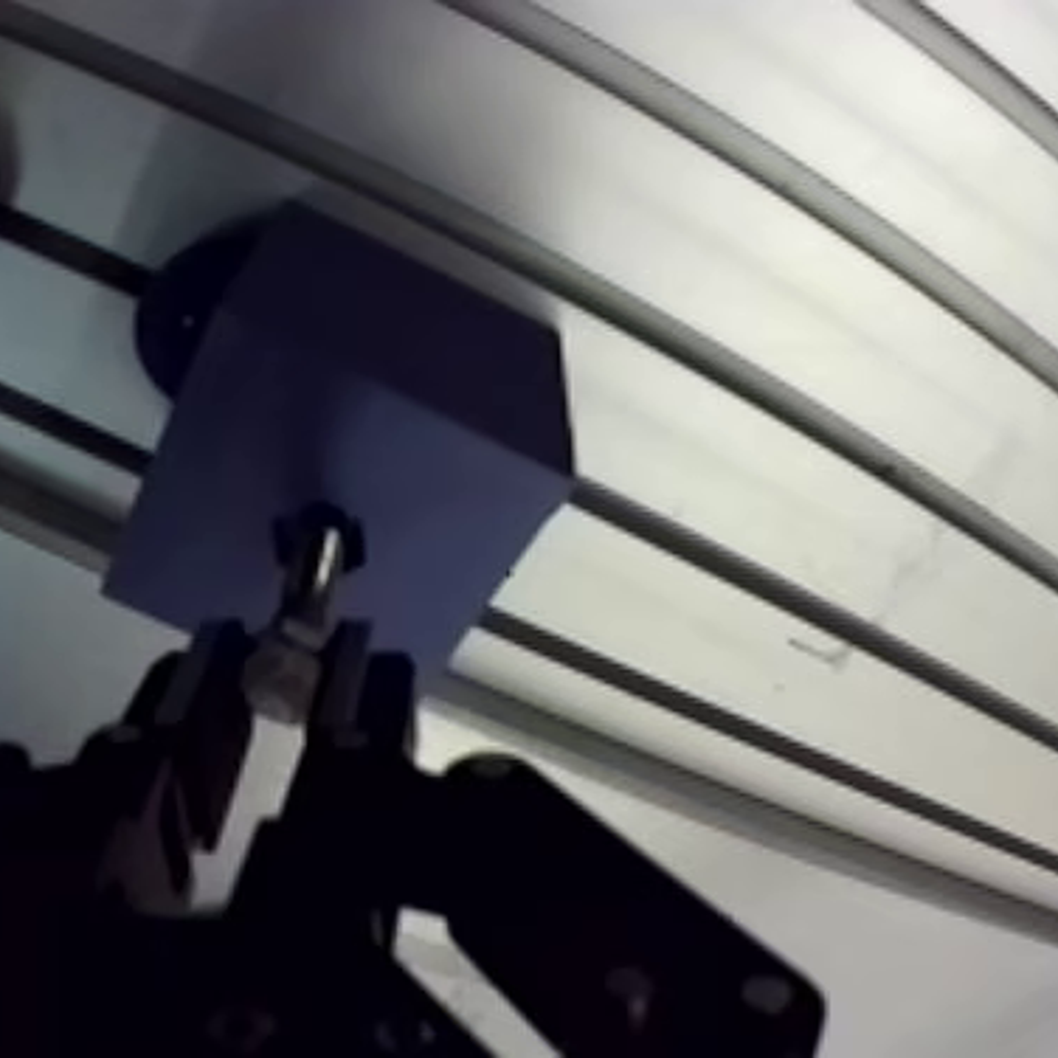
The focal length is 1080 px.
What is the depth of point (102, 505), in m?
0.30
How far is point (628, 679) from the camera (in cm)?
33.1
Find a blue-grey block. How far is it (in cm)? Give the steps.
Location: (370, 392)
Opposite edges: (181, 388), (518, 556)
Apparent size = √((518 − 181)² + (556 − 388)²) = 377 px
Physical size ≈ 7.3 cm
Depth = focal length × physical size / apparent size = 1080 × 7.3 / 377 = 20.9 cm
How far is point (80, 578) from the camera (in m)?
0.29
